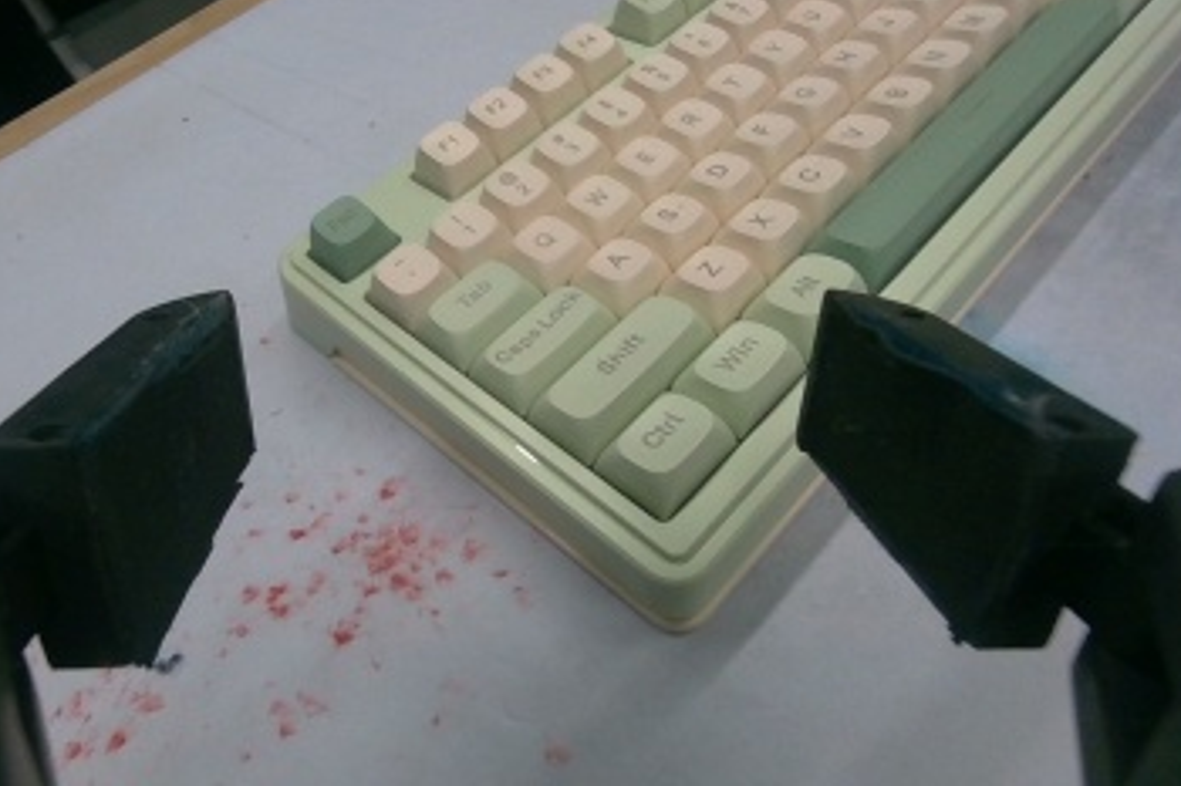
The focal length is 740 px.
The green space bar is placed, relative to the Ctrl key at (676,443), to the right in this shot.
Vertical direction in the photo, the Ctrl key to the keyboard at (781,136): up.
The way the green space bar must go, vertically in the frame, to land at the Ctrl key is down.
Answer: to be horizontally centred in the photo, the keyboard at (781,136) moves left.
